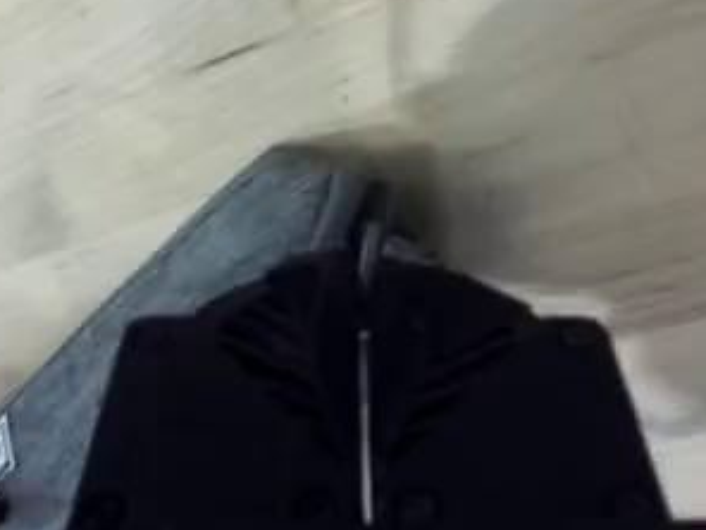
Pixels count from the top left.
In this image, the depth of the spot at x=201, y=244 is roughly 28.2 cm.
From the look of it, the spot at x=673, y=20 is 25.5 cm from the camera.
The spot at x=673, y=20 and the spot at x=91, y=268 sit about 23.4 cm from each other.
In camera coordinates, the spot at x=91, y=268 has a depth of 35.1 cm.
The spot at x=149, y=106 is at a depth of 31.8 cm.
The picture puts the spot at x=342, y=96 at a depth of 29.5 cm.
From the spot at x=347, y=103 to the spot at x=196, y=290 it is 8.1 cm.
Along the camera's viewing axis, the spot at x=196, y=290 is 27.5 cm out.
